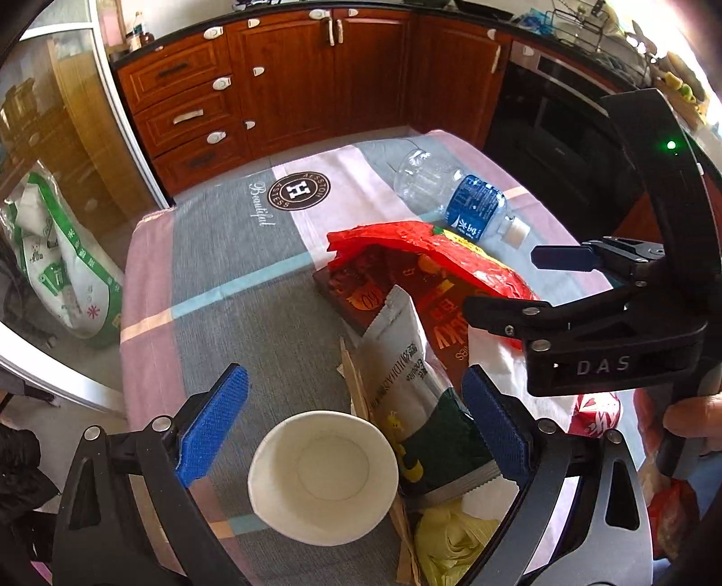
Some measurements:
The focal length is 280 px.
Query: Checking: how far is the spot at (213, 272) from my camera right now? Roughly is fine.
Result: Around 10 inches.
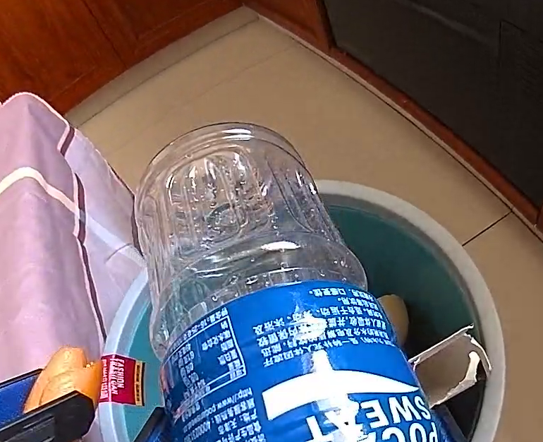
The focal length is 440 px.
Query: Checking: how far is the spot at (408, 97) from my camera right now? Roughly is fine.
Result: Around 30 inches.
